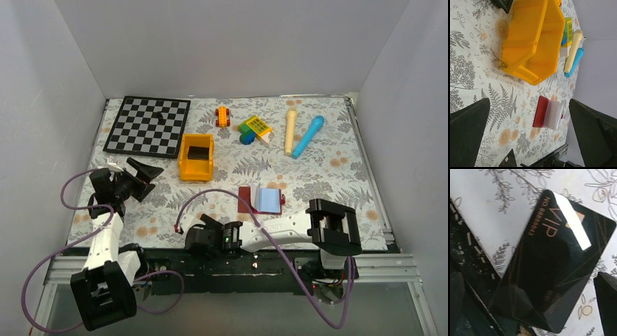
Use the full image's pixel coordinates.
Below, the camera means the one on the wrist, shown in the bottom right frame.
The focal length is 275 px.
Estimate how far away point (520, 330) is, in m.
0.19
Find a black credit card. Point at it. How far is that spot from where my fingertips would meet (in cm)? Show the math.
Where the fingertips would meet: at (528, 280), depth ≈ 14.9 cm
Black credit card: at (552, 258), depth ≈ 17.3 cm
Forward = object depth − fingertip depth = 17.3 − 14.9 = 2.4 cm
Right of the fingertips ≈ 1.5 cm
Down from the fingertips ≈ -1.1 cm
Straight-line distance = √(forward² + right² + down²) = √(2.4² + 1.5² + (-1.1)²) = 3.0 cm
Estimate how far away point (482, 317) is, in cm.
18.1
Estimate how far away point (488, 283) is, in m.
0.17
